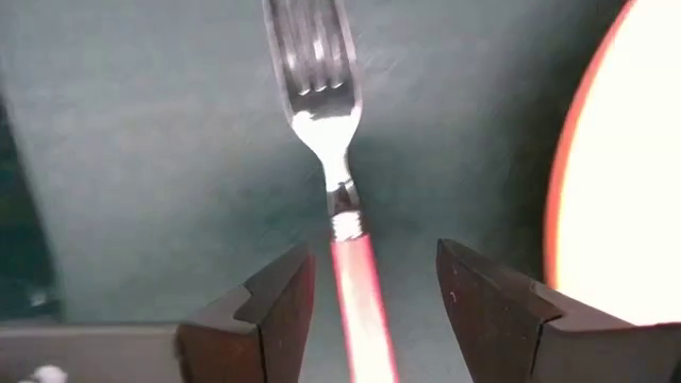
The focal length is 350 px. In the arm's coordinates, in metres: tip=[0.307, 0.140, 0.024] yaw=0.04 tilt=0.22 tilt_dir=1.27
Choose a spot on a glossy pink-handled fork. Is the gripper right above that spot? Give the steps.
Glossy pink-handled fork: at (332, 171)
Where the gripper would land: (367, 238)
Error right in the picture ~ -0.013 m
Error up in the picture ~ 0.026 m
Picture right, in the arm's axes = (cos(yaw), sin(yaw)) = (cos(0.04), sin(0.04)) = (0.999, 0.040)
Picture up, in the arm's axes = (-sin(yaw), cos(yaw)) = (-0.040, 0.999)
Move = error right * picture right + error up * picture up = -0.013 * (0.999, 0.040) + 0.026 * (-0.040, 0.999) = (-0.014, 0.025) m
New position = tip + move = (0.307, 0.140) + (-0.014, 0.025) = (0.293, 0.165) m
Distance to move = sqrt((-0.014)**2 + 0.025**2) = 0.029 m
Lined up (within 0.02 m)? 0.029 >= 0.02, so no
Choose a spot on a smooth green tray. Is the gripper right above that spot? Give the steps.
Smooth green tray: at (150, 160)
Where the gripper would land: (367, 238)
Error right in the picture ~ -0.082 m
Error up in the picture ~ 0.030 m
Picture right, in the arm's axes = (cos(yaw), sin(yaw)) = (cos(0.04), sin(0.04)) = (0.999, 0.040)
Picture up, in the arm's axes = (-sin(yaw), cos(yaw)) = (-0.040, 0.999)
Move = error right * picture right + error up * picture up = -0.082 * (0.999, 0.040) + 0.030 * (-0.040, 0.999) = (-0.083, 0.027) m
New position = tip + move = (0.307, 0.140) + (-0.083, 0.027) = (0.224, 0.167) m
Distance to move = sqrt((-0.083)**2 + 0.027**2) = 0.087 m
Lined up (within 0.02 m)? 0.087 >= 0.02, so no
